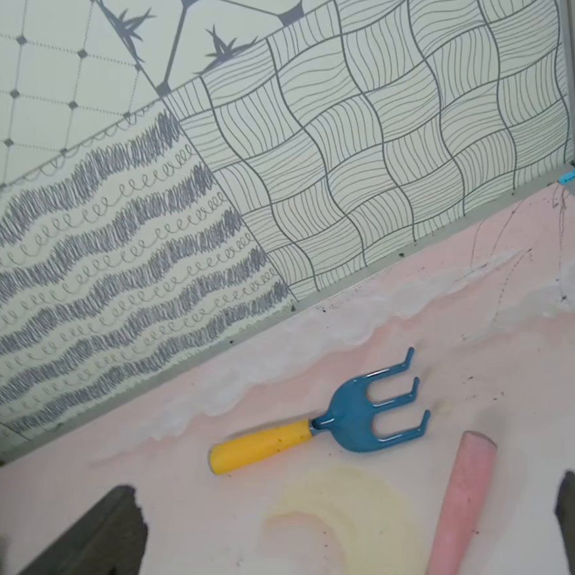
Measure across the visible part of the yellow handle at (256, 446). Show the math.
Actual size: about 9.9 cm
Opposite edges: (209, 463), (310, 427)
Size in the image = sqrt((310 - 209)^2 + (463 - 427)^2) = 107 px
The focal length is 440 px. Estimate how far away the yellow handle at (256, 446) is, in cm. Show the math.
Distance from the camera = focal length * actual size / size in the image = 440 * 9.9 / 107 = 40.7 cm
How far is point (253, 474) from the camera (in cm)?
40.8
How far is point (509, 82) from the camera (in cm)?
47.4
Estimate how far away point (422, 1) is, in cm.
41.3
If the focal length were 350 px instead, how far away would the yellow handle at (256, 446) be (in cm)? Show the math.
Distance from the camera = focal length * actual size / size in the image = 350 * 9.9 / 107 = 32.4 cm
